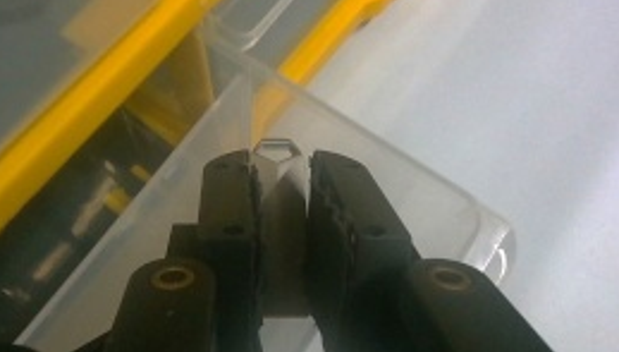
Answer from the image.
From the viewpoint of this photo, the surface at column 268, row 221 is 9.2cm away.
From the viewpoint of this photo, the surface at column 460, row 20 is 27.2cm away.
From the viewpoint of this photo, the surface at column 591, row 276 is 22.7cm away.
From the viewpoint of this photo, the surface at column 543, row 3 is 27.9cm away.
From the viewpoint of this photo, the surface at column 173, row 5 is 11.7cm away.
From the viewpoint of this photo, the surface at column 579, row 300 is 22.3cm away.
